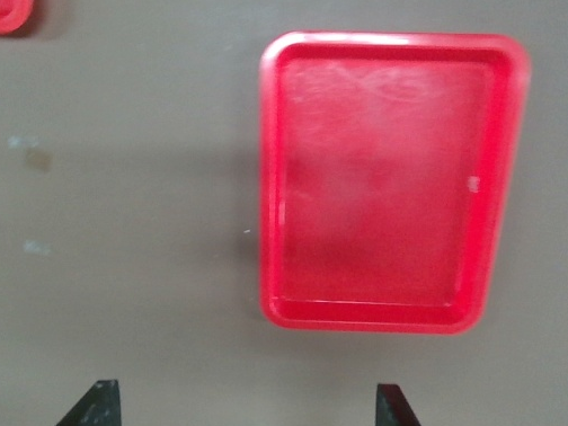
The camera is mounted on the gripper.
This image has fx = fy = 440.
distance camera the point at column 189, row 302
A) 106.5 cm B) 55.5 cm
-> B
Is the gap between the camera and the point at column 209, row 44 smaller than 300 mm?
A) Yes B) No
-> B
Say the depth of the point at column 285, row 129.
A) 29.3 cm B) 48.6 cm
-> B
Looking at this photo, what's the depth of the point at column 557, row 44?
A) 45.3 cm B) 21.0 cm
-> A
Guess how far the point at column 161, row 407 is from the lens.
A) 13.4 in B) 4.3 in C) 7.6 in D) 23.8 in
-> D
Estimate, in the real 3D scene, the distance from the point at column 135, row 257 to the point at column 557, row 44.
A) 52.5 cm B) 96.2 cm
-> A
